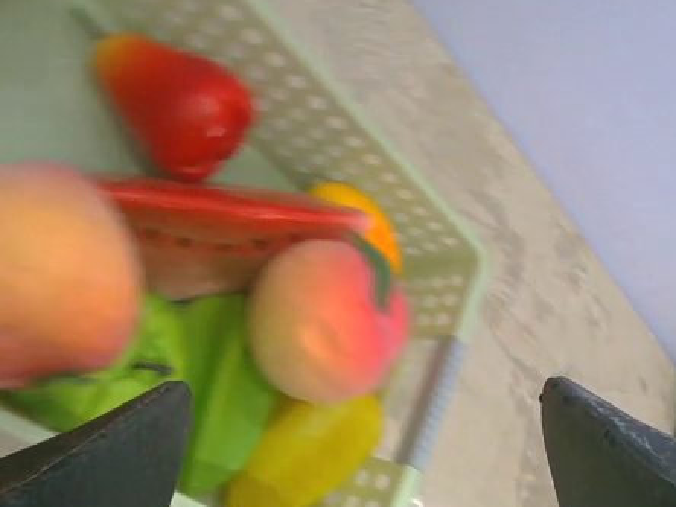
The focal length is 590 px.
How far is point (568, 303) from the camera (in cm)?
59.4
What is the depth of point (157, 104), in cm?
27.3
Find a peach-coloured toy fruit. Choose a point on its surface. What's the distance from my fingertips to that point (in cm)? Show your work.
Where the fingertips would meet: at (364, 391), depth ~ 14.8 cm
Peach-coloured toy fruit: at (326, 309), depth ~ 24.9 cm
Ahead = object depth - fingertip depth = 24.9 - 14.8 = 10.1 cm
Right of the fingertips ~ -2.2 cm
Down from the fingertips ~ -1.7 cm
Total distance = sqrt(ahead**2 + right**2 + down**2) = sqrt(10.1**2 + (-2.2)**2 + (-1.7)**2) = 10.5 cm
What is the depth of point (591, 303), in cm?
62.6
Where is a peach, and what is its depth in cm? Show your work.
Position in the image: (22, 279)
Edge pixels: (22, 163), (22, 384)
Size in the image = 384 - 163 = 221 px
Real size ~ 6.8 cm
Depth = focal length * real size / size in the image = 590 * 6.8 / 221 = 18.2 cm
